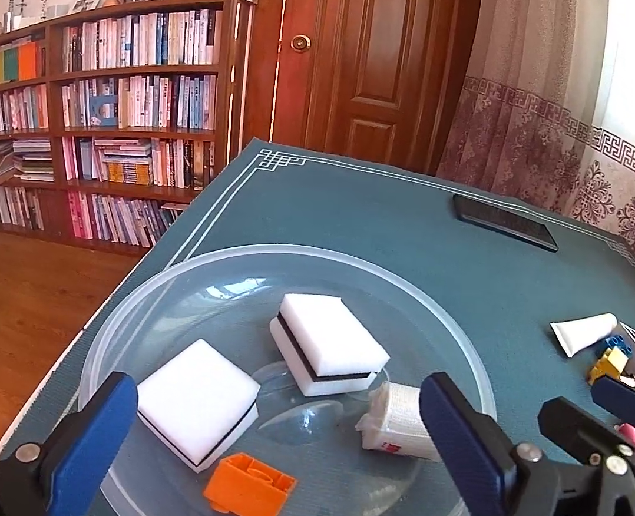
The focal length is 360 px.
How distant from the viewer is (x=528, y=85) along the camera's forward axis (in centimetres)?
71.3

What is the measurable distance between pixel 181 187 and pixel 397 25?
105.1 centimetres

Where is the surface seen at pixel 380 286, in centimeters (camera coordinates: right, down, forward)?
(4.5, 2.0, 25.6)

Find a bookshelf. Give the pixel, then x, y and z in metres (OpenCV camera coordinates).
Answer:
(120,119), at (-0.749, -0.551, 1.186)

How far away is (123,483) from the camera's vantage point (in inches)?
4.37

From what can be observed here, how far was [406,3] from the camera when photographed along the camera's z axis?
1.070 m

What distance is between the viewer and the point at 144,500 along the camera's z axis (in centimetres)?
11.0

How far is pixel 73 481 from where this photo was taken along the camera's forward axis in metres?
0.057

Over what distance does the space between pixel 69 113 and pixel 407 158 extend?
143.0 cm

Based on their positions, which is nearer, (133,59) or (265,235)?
(265,235)

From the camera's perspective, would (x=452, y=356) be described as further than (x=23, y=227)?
No

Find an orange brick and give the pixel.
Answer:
(250, 488)

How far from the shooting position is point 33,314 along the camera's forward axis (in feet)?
3.444

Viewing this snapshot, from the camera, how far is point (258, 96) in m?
1.299

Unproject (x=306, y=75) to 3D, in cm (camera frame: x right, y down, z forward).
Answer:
(-2.6, -68.3, 123.8)

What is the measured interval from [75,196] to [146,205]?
1.269ft

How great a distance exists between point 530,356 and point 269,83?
130.6cm

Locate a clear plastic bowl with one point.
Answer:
(144, 320)

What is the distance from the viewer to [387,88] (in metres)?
1.243

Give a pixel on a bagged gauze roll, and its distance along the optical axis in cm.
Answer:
[397, 417], 15.9 cm

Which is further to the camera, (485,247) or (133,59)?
(133,59)
